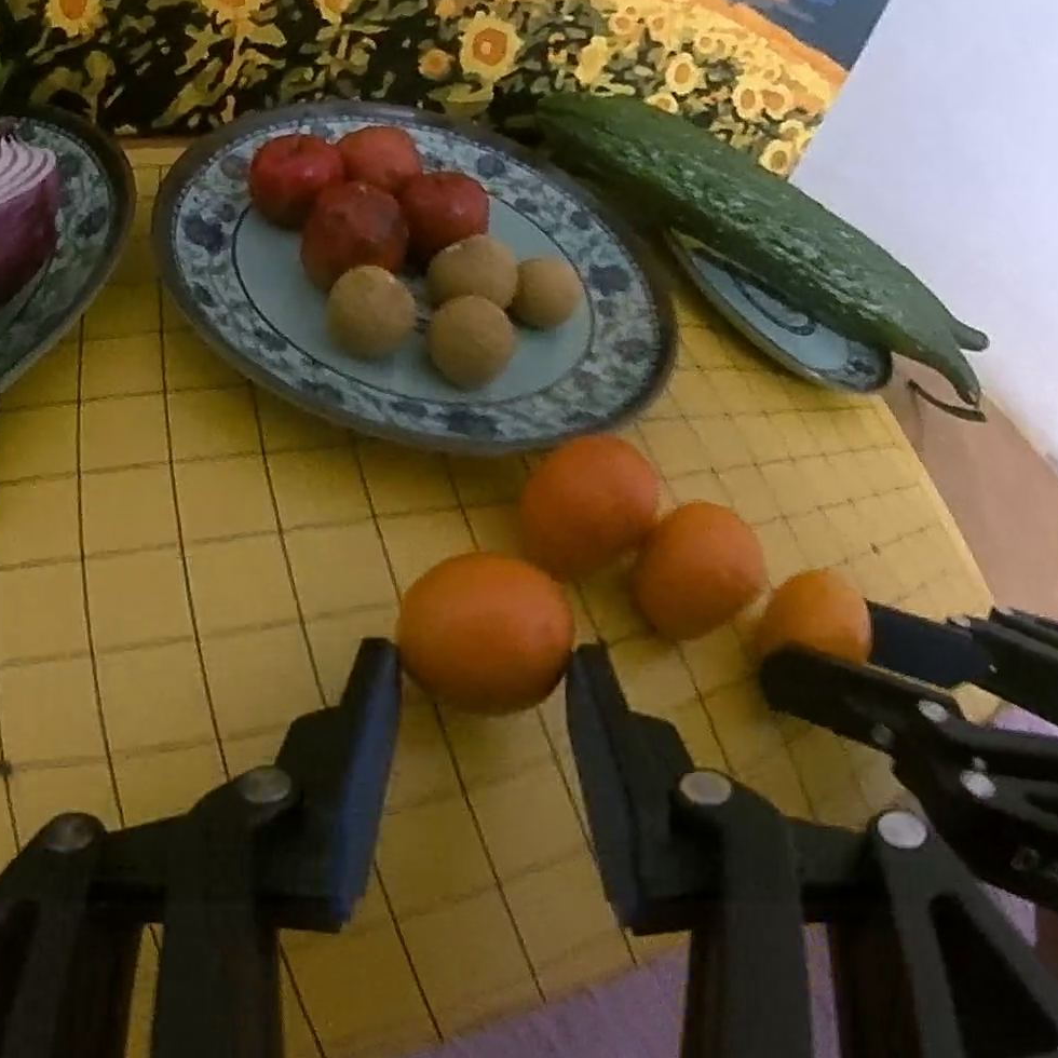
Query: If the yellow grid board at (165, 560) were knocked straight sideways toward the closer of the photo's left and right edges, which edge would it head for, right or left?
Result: left
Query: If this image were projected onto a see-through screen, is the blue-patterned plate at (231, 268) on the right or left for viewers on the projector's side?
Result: left
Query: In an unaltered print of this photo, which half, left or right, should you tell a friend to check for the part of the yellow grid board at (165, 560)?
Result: left
